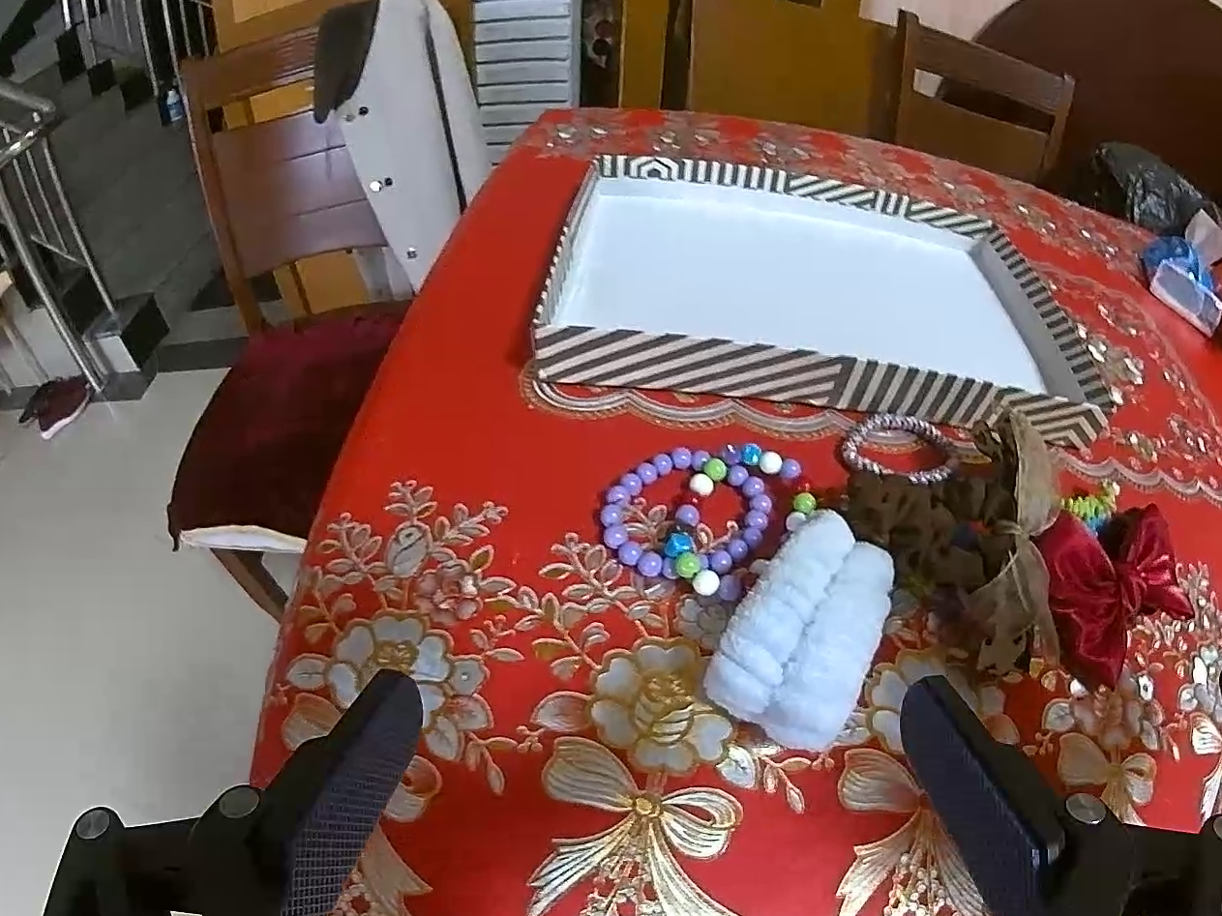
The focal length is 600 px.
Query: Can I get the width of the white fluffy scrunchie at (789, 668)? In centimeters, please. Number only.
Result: 4.6
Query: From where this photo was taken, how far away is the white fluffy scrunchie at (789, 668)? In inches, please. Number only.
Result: 7.1
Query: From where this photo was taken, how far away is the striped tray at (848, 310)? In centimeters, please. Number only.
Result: 34.7
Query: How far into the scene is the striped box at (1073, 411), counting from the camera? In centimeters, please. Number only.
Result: 27.2
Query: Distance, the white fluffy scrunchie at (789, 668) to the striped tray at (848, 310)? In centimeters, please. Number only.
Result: 25.7
